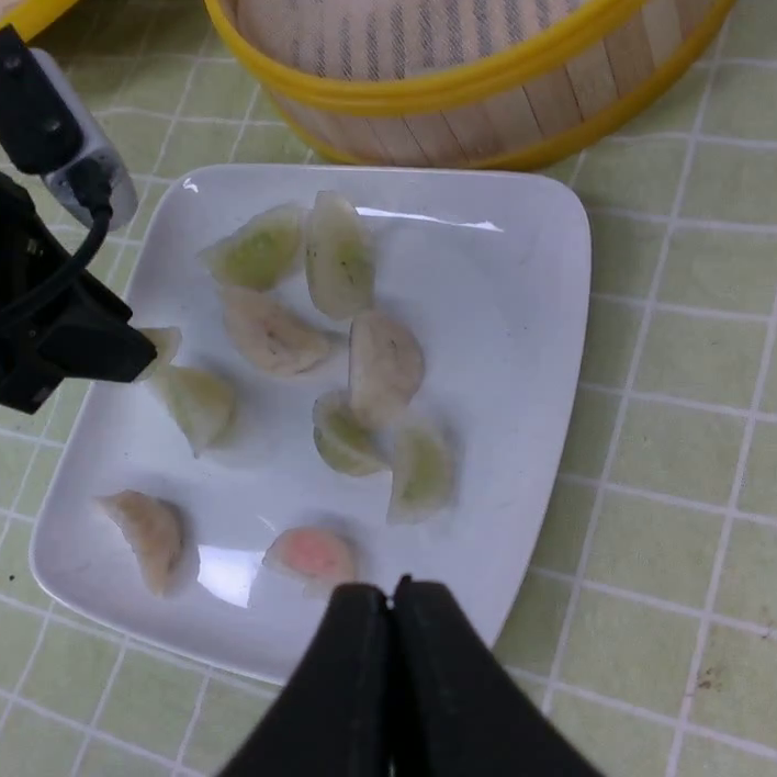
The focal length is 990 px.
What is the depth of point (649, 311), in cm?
41.4
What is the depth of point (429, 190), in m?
0.459
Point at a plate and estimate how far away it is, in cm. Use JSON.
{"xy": [479, 232], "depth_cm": 45.1}
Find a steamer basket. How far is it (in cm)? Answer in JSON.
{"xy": [395, 98], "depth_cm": 42.3}
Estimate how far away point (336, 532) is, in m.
0.428
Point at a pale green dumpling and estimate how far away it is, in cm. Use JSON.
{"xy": [249, 259], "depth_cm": 48.4}
